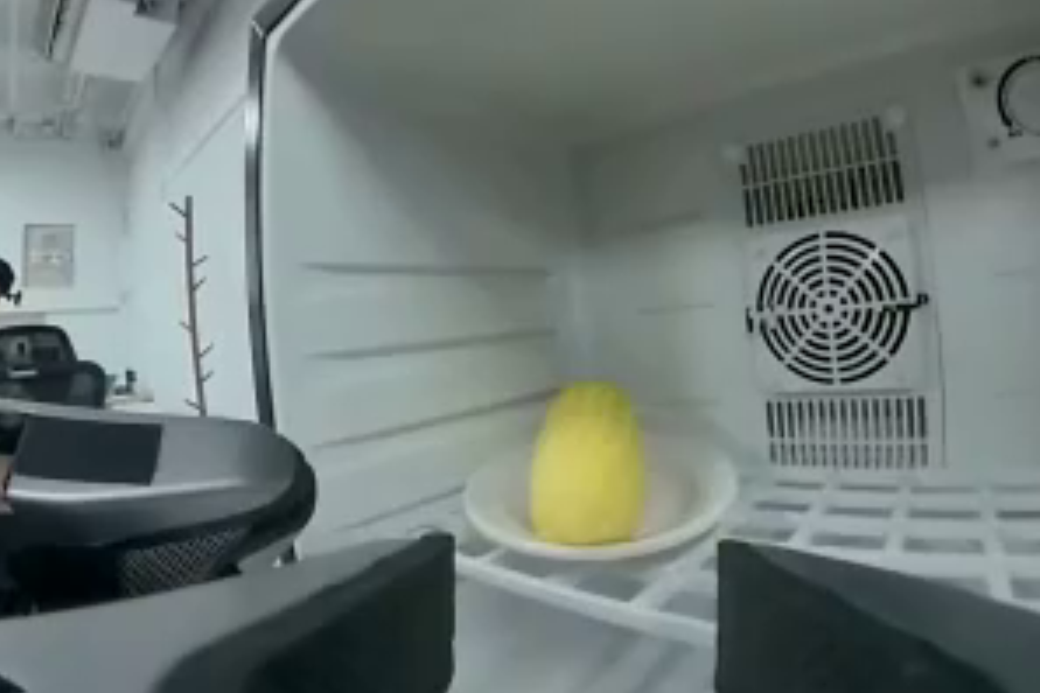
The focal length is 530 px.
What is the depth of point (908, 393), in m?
0.24
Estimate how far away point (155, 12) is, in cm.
214.6
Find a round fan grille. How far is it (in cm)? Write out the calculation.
Position in the image: (831, 309)
Opposite edges: (781, 361), (888, 254)
Span in the image = √((888 − 781)² + (361 − 254)²) = 151 px
Actual span ≈ 7.9 cm
Distance from the camera = focal length × actual span / span in the image = 530 × 7.9 / 151 = 27.7 cm
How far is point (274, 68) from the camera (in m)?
0.21
